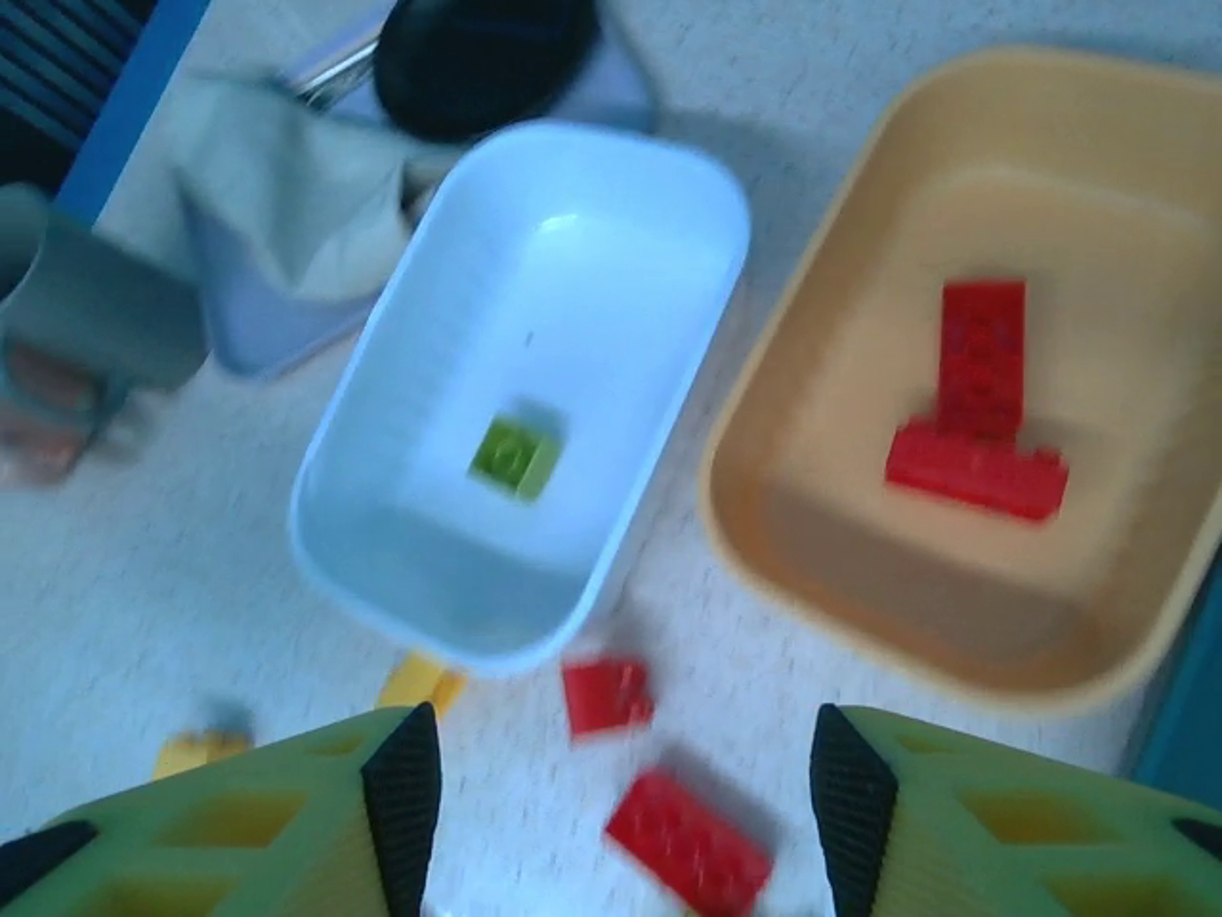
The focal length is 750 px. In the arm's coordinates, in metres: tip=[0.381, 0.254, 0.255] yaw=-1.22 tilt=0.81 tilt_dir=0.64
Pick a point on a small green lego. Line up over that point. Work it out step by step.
Small green lego: pixel (516, 457)
Going straight down, the gripper lands at: (792, 715)
Error right in the image ≈ -0.120 m
Error up in the image ≈ 0.121 m
Image right, in the arm's axes = (cos(yaw), sin(yaw)) = (cos(-1.22), sin(-1.22)) = (0.344, -0.939)
Image up, in the arm's axes = (-sin(yaw), cos(yaw)) = (0.939, 0.344)
Move = error right × image right + error up × image up = -0.120 × (0.344, -0.939) + 0.121 × (0.939, 0.344) = (0.072, 0.154) m
New position = tip + move = (0.381, 0.254) + (0.072, 0.154) = (0.453, 0.408) m
Length of the move = √(0.072² + 0.154²) = 0.170 m
Lined up before moving (within 0.02 m)? 0.170 ≥ 0.02, so no
